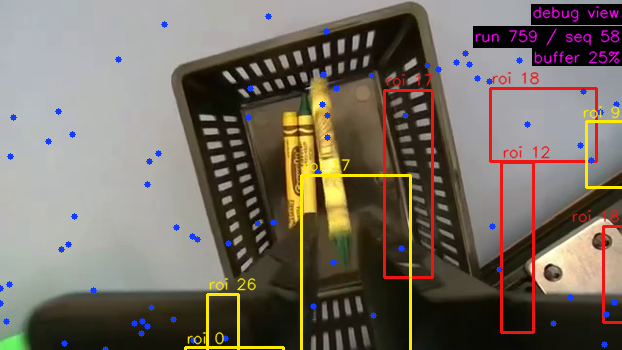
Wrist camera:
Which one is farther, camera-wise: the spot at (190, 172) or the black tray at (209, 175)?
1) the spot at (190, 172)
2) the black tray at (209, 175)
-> 1)
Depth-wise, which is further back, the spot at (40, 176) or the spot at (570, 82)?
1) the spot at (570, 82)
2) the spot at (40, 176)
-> 2)
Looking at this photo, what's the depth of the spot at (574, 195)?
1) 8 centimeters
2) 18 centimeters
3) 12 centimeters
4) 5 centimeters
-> 2)
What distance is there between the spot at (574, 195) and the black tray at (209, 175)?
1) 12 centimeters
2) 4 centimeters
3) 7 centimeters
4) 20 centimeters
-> 4)
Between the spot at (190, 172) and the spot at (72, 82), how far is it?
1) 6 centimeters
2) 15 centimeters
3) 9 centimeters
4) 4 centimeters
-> 3)
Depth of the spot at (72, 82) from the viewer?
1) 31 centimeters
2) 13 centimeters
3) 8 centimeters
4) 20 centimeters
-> 4)
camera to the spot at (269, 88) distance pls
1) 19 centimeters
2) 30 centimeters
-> 1)
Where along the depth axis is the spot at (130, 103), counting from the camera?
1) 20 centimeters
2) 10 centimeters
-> 1)
